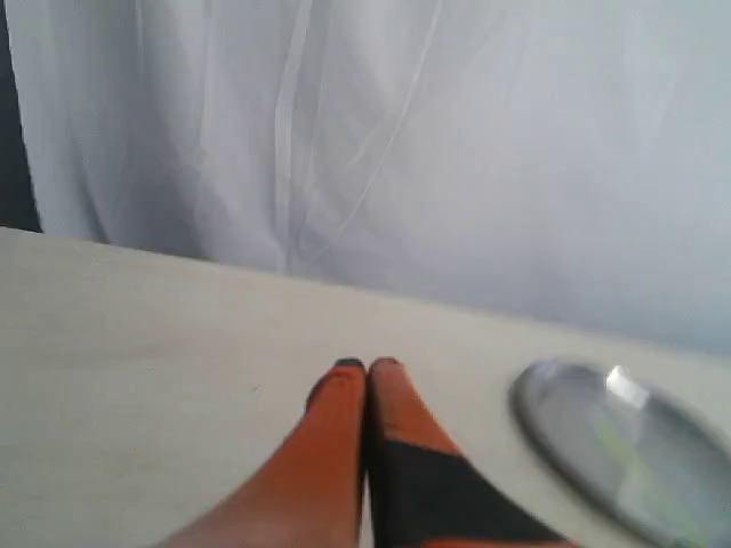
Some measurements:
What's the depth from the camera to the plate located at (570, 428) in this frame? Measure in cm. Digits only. 55.2
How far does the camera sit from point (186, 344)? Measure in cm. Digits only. 52.7
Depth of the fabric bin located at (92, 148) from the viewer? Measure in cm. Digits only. fabric bin not found
